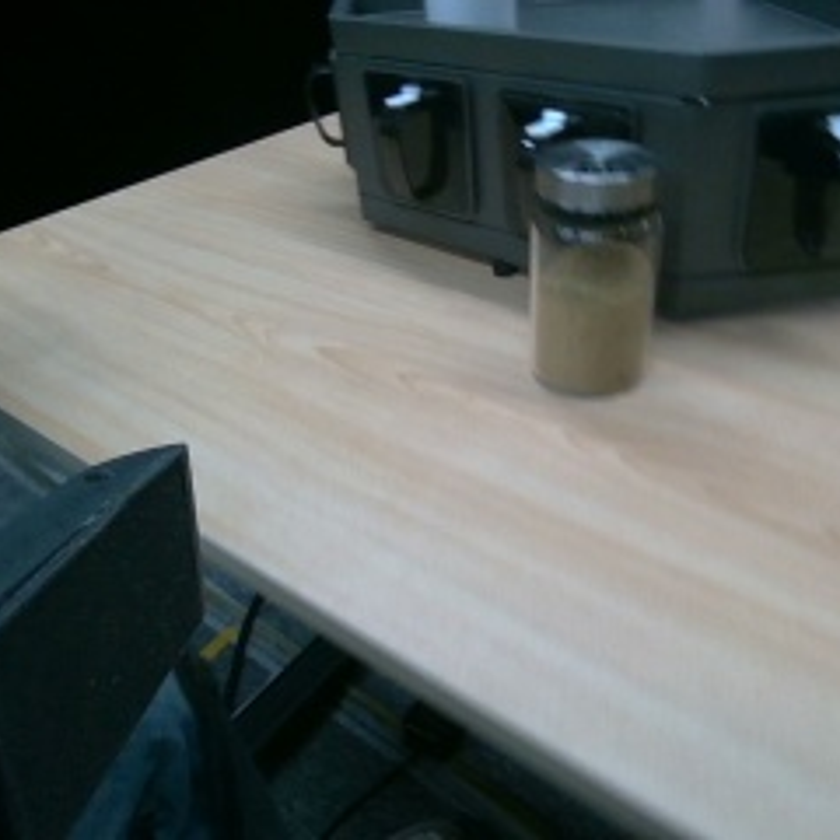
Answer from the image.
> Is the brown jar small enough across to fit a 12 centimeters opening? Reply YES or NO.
YES
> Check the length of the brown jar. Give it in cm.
12
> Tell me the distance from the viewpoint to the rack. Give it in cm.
35
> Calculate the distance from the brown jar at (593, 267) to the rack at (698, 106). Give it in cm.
9
